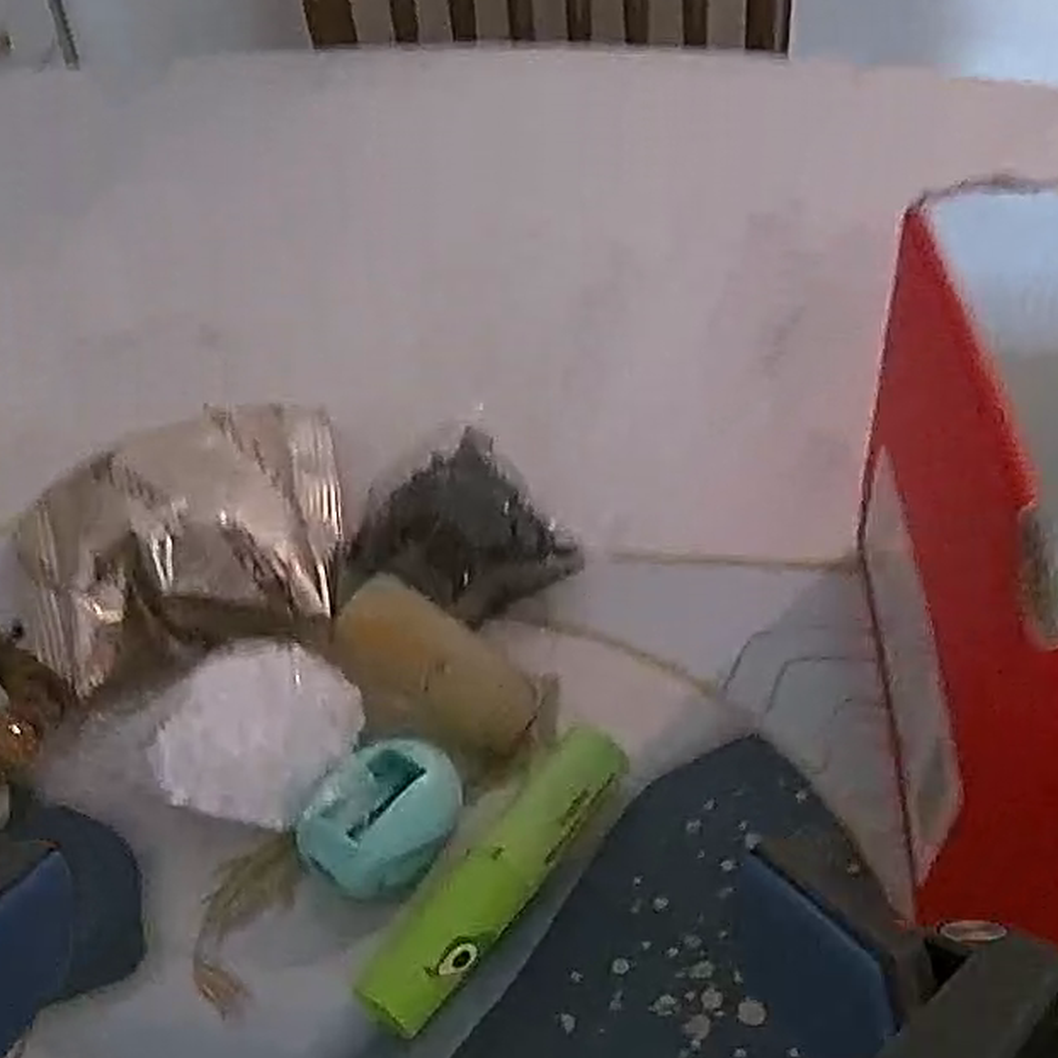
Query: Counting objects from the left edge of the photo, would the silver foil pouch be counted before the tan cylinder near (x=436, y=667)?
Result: yes
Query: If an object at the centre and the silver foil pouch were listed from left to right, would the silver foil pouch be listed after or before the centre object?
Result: before
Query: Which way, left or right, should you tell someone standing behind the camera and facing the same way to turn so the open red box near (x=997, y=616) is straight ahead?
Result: right
